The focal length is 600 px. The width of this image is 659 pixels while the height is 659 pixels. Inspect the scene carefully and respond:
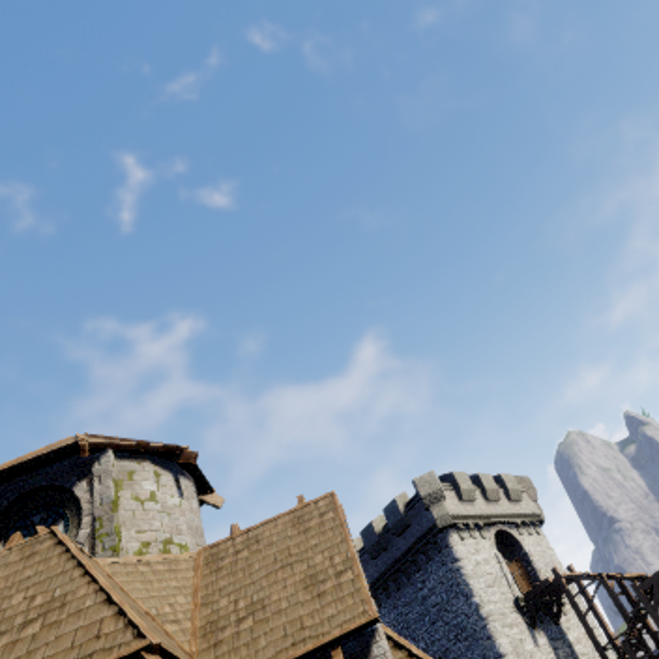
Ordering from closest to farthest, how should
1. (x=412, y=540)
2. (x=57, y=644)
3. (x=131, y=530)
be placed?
(x=57, y=644) → (x=131, y=530) → (x=412, y=540)

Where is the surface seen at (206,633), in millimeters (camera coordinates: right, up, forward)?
(-1962, -5205, 11407)

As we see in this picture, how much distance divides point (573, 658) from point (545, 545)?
717 cm

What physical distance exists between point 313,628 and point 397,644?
5.22ft

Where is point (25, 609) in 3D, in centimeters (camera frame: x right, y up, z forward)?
(-408, -384, 943)

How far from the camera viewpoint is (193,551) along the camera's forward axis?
14.8 metres

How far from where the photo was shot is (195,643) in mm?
11243

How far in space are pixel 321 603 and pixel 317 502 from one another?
290 centimetres

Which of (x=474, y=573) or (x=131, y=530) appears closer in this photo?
(x=131, y=530)

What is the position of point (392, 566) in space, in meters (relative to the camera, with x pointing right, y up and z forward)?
(4.22, -14.45, 38.50)

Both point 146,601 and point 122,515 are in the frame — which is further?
point 122,515

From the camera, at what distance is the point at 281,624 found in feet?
35.9

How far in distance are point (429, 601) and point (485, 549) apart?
4349 millimetres

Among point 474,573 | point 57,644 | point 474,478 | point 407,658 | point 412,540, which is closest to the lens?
point 57,644

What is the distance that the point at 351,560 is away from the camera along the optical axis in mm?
11681

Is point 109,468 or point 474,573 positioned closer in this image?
point 109,468

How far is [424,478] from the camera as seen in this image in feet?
123

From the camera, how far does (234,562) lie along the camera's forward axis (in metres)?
12.9

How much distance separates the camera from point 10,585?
10.2 metres

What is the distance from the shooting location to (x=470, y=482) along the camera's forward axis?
39.0 m

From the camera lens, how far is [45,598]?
31.0 feet

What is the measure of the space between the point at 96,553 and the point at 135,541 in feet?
2.51

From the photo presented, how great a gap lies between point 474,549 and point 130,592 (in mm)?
28494
